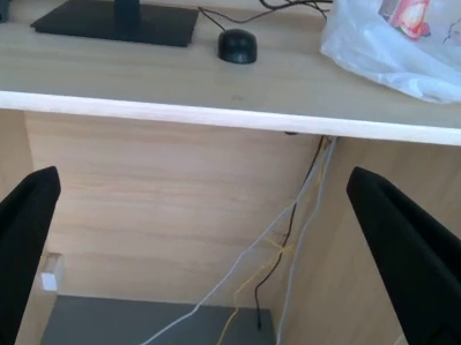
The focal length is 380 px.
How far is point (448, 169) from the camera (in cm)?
50.0
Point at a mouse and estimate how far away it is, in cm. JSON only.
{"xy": [237, 42], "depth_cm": 45.6}
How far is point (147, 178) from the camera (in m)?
0.916
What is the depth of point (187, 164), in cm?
88.8
